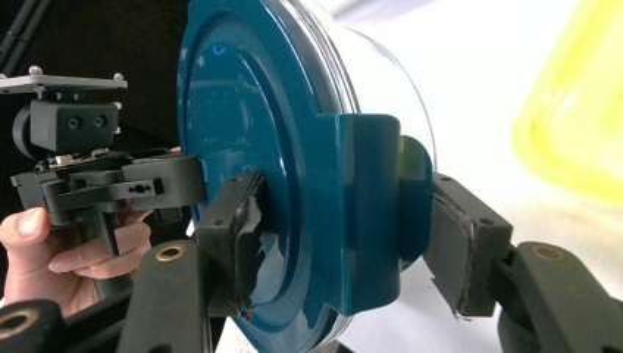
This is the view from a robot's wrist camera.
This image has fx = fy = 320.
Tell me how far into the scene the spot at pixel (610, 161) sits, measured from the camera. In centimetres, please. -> It's roughly 9.4 centimetres from the lens.
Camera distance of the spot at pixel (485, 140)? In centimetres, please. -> Close to 17.7 centimetres.
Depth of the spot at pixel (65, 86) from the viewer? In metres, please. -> 0.197 metres from the camera.
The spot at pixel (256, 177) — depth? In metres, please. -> 0.097 metres.
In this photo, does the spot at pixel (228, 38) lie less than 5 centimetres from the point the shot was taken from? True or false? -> false
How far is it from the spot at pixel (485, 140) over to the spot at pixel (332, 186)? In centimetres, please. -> Roughly 13.9 centimetres in a straight line.
